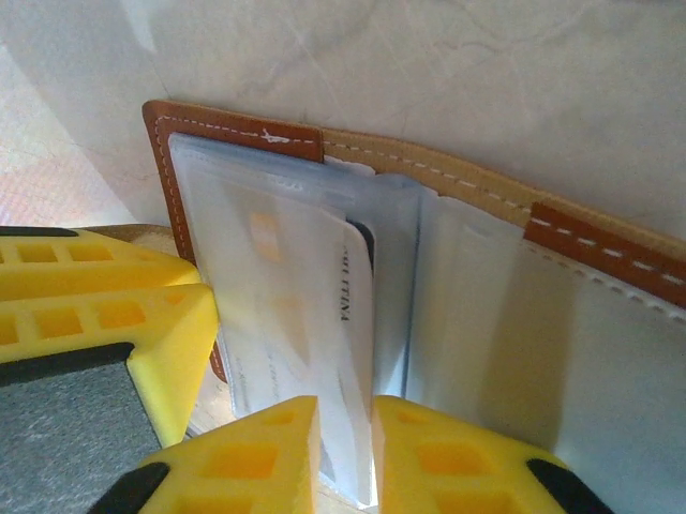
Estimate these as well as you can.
> From this vantage point, how far off is the spot at (x=90, y=489)? (in meters) Digits only.
0.090
> Let me know the depth of the spot at (x=75, y=296). (in meters) Digits only.
0.095
> What's the range from the camera to the card holder at (x=230, y=126)? (in meters) Digits only.
0.093
> Compute the depth of the pale credit card at (x=322, y=321) in camera coordinates. (in meters) Digits only.
0.090
> Which has the lower depth value, the spot at (x=610, y=110) or the spot at (x=166, y=122)?
spot at (x=610, y=110)
> Can you tell how far the spot at (x=296, y=53) is from the camera? (in meters) Digits only.
0.079
